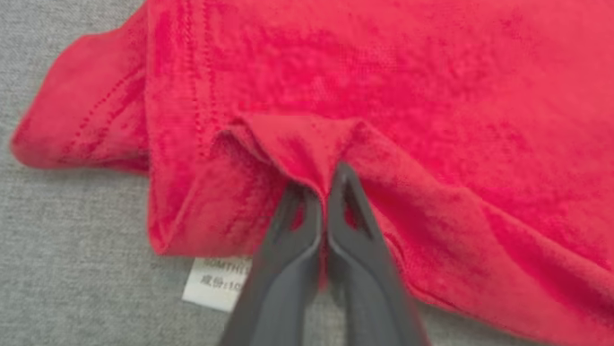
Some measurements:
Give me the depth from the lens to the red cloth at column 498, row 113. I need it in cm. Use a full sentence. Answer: The red cloth at column 498, row 113 is at a depth of 14.5 cm.
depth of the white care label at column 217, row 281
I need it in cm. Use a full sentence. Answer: The camera is separated from the white care label at column 217, row 281 by 12.4 cm.
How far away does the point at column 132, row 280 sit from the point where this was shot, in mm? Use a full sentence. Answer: The camera sees the point at column 132, row 280 at a depth of 120 mm.
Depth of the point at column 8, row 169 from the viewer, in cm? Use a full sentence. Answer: Seen from the camera, the point at column 8, row 169 lies at a depth of 12.5 cm.
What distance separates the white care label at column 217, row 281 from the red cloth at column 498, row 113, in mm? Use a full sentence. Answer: As the crow flies, the white care label at column 217, row 281 to the red cloth at column 498, row 113 is 105 mm.
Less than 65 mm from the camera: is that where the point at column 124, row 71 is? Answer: No.
